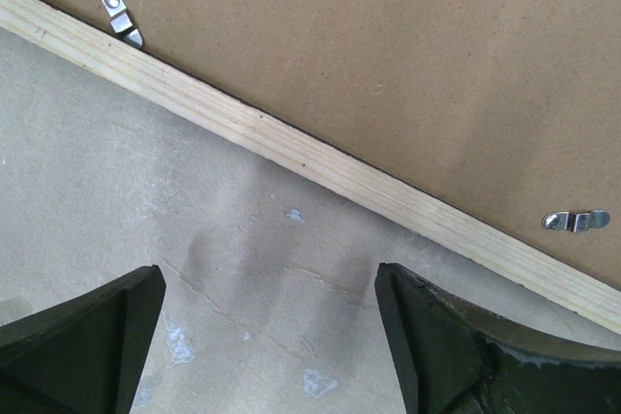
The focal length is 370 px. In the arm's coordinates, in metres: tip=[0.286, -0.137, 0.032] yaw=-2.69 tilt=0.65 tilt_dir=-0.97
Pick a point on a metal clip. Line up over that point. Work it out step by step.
Metal clip: at (578, 223)
Spot straight below the gripper: (277, 259)
Offset right in the picture ~ 0.120 m
Offset up in the picture ~ 0.022 m
Picture right, in the arm's axes = (cos(yaw), sin(yaw)) = (cos(-2.69), sin(-2.69)) = (-0.900, -0.436)
Picture up, in the arm's axes = (-sin(yaw), cos(yaw)) = (0.436, -0.900)
Move = offset right * picture right + offset up * picture up = 0.120 * (-0.900, -0.436) + 0.022 * (0.436, -0.900) = (-0.098, -0.072) m
New position = tip + move = (0.286, -0.137) + (-0.098, -0.072) = (0.188, -0.209) m
Length of the move = sqrt((-0.098)**2 + (-0.072)**2) = 0.122 m
Already lined up (within 0.02 m)? 0.122 >= 0.02, so no
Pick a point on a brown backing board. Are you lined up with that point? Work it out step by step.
Brown backing board: at (484, 94)
Spot straight below the gripper: (277, 259)
Offset right in the picture ~ 0.079 m
Offset up in the picture ~ 0.071 m
Picture right, in the arm's axes = (cos(yaw), sin(yaw)) = (cos(-2.69), sin(-2.69)) = (-0.900, -0.436)
Picture up, in the arm's axes = (-sin(yaw), cos(yaw)) = (0.436, -0.900)
Move = offset right * picture right + offset up * picture up = 0.079 * (-0.900, -0.436) + 0.071 * (0.436, -0.900) = (-0.040, -0.098) m
New position = tip + move = (0.286, -0.137) + (-0.040, -0.098) = (0.246, -0.235) m
Length of the move = sqrt((-0.040)**2 + (-0.098)**2) = 0.106 m
Lined up (within 0.02 m)? 0.106 >= 0.02, so no
